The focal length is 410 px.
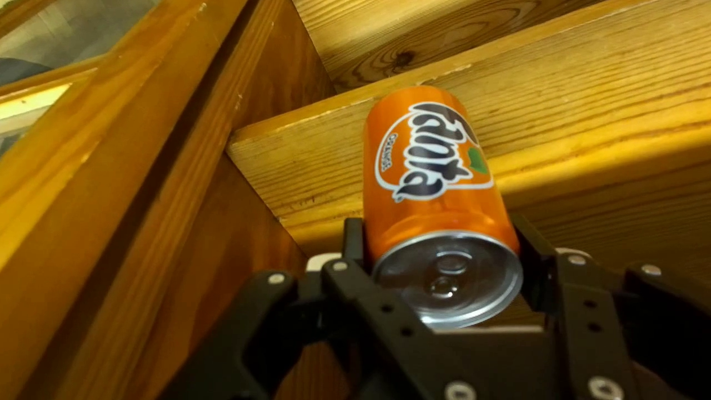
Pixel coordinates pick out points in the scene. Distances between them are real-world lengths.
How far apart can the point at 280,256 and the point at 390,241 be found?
0.181 metres

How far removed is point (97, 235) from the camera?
145mm

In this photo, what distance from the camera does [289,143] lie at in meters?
0.266

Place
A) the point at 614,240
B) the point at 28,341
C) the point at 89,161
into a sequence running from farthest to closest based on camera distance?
the point at 614,240 > the point at 89,161 > the point at 28,341

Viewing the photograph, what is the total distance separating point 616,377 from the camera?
0.071 meters

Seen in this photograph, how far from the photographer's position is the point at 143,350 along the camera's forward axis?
0.157 metres

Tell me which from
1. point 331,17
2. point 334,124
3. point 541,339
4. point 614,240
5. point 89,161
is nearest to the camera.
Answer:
point 541,339

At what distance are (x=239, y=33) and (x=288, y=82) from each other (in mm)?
86

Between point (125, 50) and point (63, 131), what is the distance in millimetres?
81

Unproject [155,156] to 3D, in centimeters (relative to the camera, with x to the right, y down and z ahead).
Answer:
(-9.2, -2.0, 18.4)

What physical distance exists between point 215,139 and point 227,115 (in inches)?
1.02

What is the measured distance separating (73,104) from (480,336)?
0.667ft

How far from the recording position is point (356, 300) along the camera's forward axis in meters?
0.100

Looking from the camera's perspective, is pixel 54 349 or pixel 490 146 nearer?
pixel 54 349

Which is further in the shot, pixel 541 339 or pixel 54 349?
pixel 54 349

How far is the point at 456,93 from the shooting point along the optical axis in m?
0.248

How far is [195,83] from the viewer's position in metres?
0.227

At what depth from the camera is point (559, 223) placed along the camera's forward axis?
32.1 cm

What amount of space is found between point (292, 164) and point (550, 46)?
17.3cm

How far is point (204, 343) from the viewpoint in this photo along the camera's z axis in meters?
0.092

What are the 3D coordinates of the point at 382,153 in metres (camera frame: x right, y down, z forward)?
(0.011, -0.020, 0.176)

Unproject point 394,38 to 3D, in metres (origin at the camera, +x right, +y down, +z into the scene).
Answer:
(0.051, -0.227, 0.569)

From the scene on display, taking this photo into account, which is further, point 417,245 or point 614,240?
point 614,240
